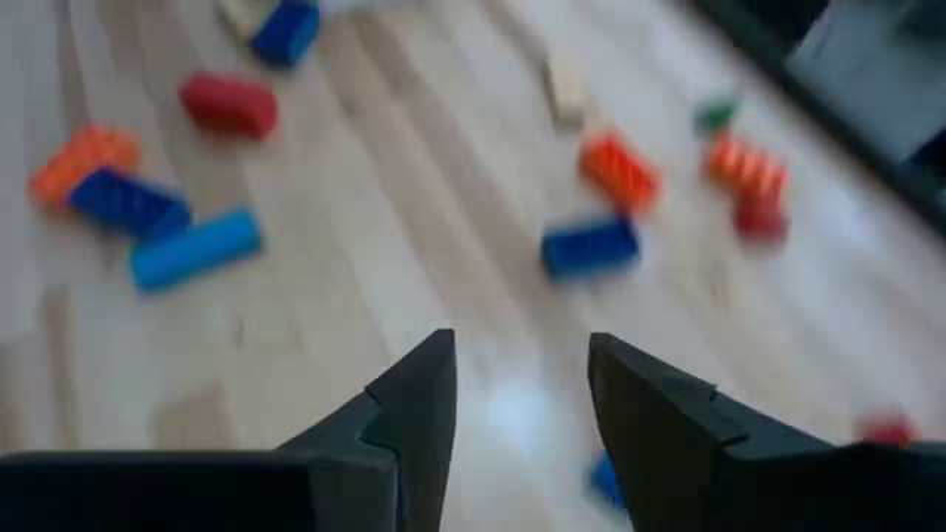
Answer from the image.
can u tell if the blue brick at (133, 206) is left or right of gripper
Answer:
From what I can see, left.
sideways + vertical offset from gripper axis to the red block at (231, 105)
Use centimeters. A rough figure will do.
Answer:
It's 19 cm left and 5 cm up in the gripper's frame.
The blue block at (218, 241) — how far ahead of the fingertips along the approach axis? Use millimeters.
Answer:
About 197 mm, forward only.
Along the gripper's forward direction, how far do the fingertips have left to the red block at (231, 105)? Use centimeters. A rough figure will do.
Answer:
I'd say 27 cm.
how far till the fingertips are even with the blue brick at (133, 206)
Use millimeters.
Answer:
Close to 203 mm.
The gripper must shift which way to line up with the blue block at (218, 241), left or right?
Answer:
Left, that's it.
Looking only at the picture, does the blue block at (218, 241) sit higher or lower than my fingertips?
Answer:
The blue block at (218, 241) is higher in the picture.
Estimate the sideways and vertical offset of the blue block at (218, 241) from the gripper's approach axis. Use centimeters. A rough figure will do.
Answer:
You'd move 18 cm left and 4 cm down.
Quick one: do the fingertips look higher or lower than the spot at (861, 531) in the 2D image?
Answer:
The fingertips are higher in the 2D image.
